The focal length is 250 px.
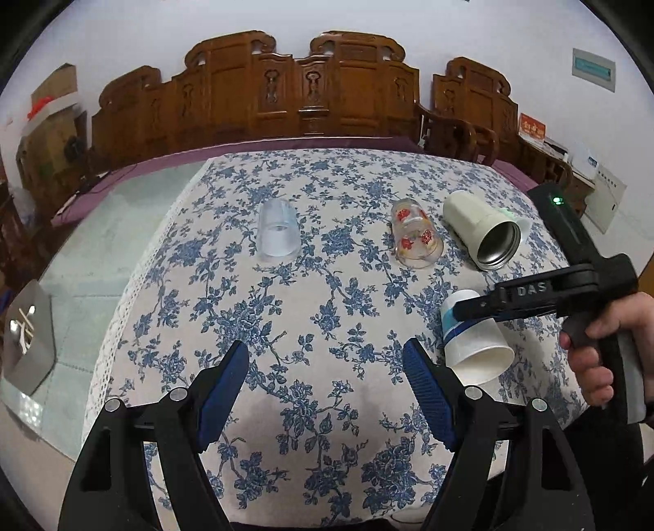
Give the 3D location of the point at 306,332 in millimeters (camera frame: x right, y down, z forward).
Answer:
(-21, 58, 261)

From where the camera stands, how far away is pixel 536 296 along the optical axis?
0.424 ft

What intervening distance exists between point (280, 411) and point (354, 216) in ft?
1.08

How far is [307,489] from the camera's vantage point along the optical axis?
0.15 metres

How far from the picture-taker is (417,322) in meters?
0.27

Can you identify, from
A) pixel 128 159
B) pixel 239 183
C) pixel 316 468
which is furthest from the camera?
pixel 128 159

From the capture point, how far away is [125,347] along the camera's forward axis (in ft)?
0.74

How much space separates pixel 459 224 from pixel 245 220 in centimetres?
35.5

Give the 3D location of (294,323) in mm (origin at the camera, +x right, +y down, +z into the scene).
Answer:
(-34, 50, 269)

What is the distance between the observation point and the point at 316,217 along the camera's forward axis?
1.363 feet

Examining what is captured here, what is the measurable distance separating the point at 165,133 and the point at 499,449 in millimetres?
1762

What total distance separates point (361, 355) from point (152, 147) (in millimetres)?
1627

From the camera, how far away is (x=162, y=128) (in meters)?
1.05

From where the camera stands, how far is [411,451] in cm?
17.3

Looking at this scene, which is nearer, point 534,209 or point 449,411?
point 449,411

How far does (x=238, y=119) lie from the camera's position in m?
1.11

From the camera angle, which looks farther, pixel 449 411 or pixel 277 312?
pixel 277 312

